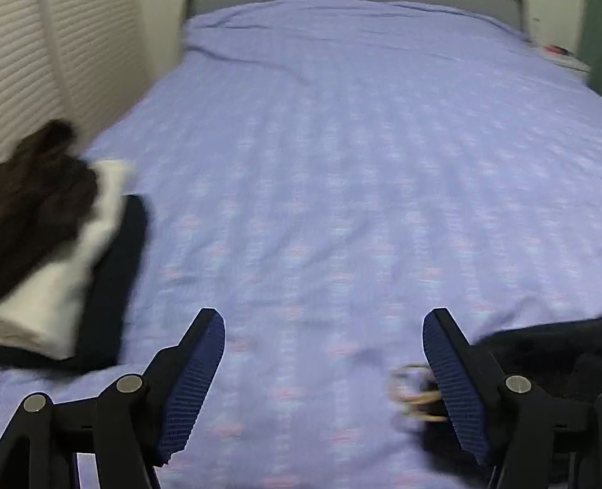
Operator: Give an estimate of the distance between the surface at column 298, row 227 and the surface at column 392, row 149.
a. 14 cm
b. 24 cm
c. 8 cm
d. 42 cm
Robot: b
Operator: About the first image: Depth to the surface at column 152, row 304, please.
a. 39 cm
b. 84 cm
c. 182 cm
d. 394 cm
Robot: a
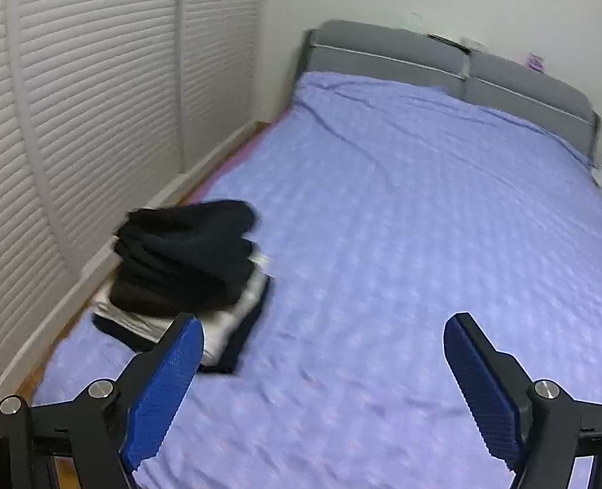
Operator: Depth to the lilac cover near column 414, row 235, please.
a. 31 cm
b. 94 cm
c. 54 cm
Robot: b
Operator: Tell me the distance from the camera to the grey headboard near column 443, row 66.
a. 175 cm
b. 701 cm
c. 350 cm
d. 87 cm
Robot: a
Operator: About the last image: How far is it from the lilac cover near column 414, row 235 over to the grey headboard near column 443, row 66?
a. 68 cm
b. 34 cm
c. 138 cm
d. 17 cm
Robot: c
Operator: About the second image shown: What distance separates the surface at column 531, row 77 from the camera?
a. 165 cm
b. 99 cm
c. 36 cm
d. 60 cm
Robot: a
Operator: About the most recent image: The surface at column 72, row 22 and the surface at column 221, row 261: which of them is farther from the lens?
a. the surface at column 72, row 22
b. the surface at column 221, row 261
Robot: a
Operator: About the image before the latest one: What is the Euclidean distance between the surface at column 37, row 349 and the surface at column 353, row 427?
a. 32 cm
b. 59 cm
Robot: a
